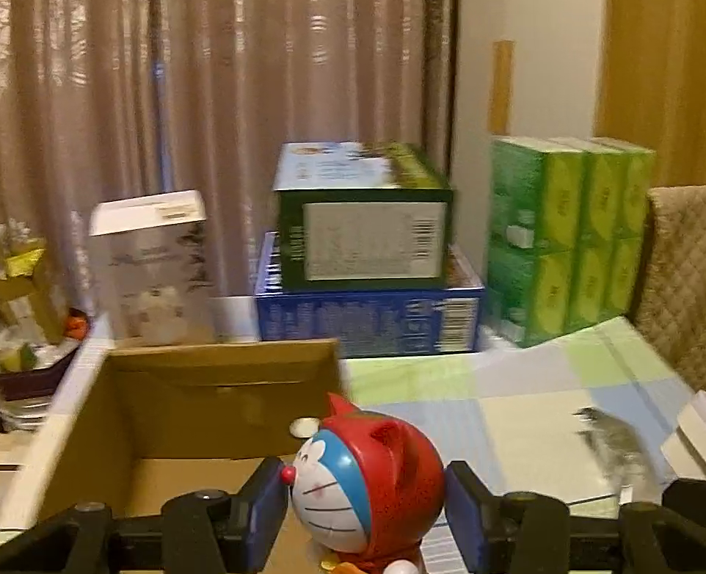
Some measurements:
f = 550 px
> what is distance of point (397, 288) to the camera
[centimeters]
65.9 cm
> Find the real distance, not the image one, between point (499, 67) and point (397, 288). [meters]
0.718 m
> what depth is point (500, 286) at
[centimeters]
72.5 cm
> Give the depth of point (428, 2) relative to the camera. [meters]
1.428 m
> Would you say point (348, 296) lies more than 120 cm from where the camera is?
no
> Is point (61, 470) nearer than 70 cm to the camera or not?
yes
